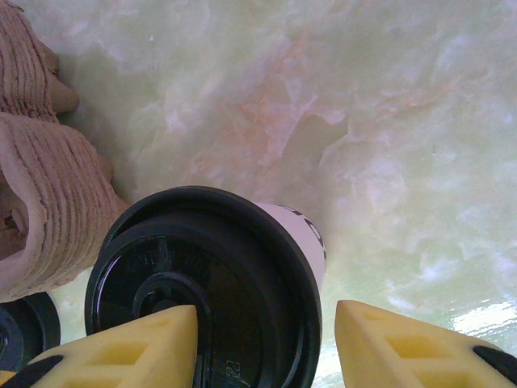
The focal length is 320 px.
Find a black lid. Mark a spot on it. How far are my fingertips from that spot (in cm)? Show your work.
Where the fingertips would meet: pixel (266, 317), depth: about 9.3 cm
Black lid: pixel (202, 246), depth: about 9.0 cm
Forward = object depth - fingertip depth = 9.0 - 9.3 = -0.3 cm
Right of the fingertips: about -1.8 cm
Down from the fingertips: about -2.2 cm
Distance = sqrt(forward^2 + right^2 + down^2) = sqrt((-0.3)^2 + (-1.8)^2 + (-2.2)^2) = 2.9 cm
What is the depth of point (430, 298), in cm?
18.4
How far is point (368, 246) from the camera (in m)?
0.194
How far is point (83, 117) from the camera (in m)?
0.267
